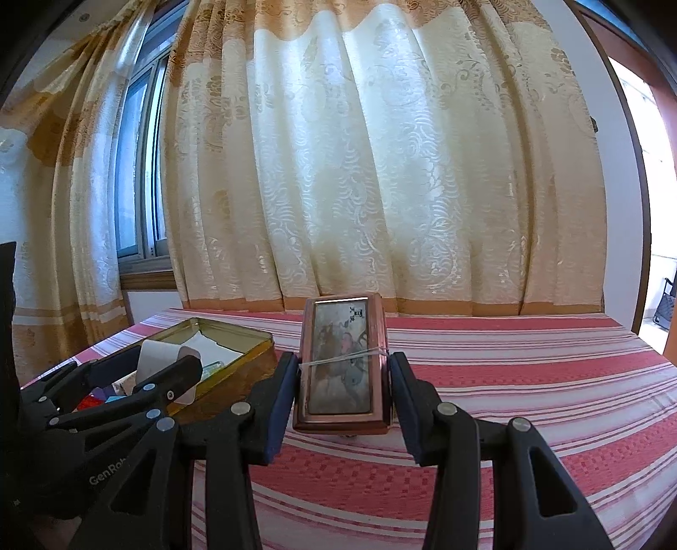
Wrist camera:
[INFO] the point at (305,350) camera depth: 121 millimetres.
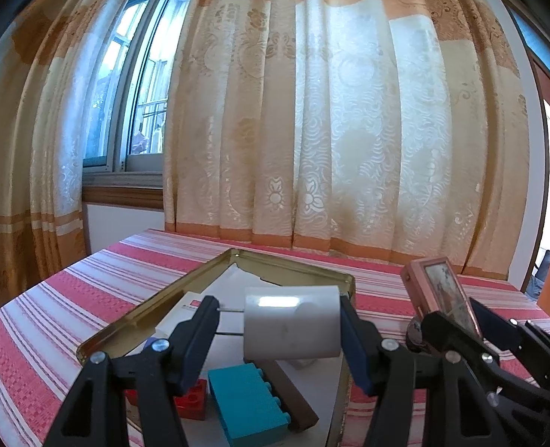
[INFO] the point at (211,363) camera depth: 180 millimetres.
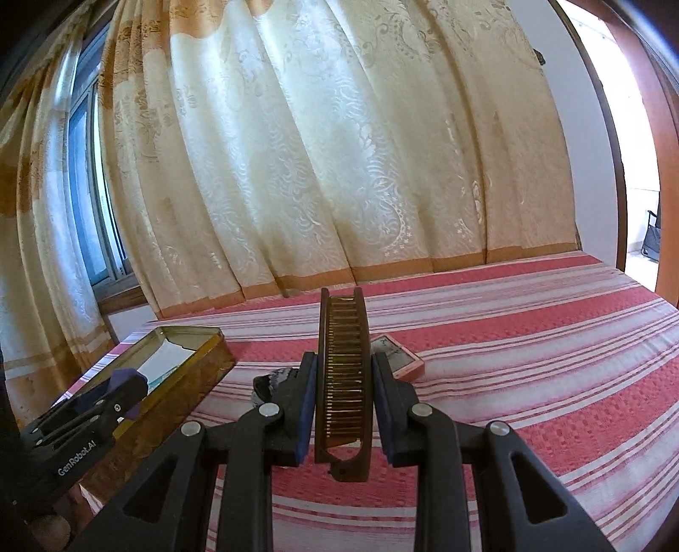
[INFO] the point at (542,211) camera depth: 383 millimetres.
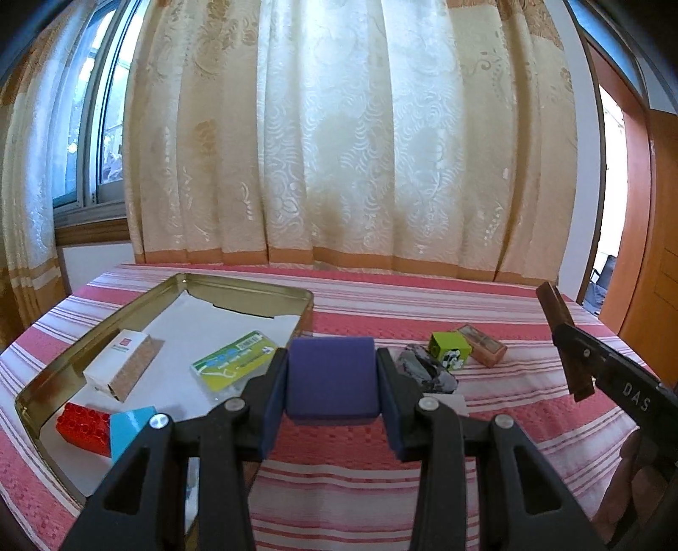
[INFO] the point at (387,75) camera depth: 332 millimetres.
